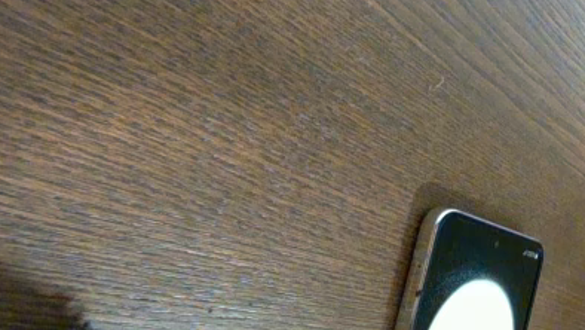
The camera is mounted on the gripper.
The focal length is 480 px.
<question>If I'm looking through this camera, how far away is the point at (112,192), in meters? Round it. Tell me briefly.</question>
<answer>The depth of the point at (112,192) is 0.10 m.</answer>
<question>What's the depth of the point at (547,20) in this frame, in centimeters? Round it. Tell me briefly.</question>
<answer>The camera is separated from the point at (547,20) by 19 cm.</answer>
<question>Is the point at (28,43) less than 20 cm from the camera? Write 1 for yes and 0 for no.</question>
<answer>1</answer>
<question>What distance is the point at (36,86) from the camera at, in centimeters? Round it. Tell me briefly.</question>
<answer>Measured from the camera, the point at (36,86) is 9 cm away.</answer>
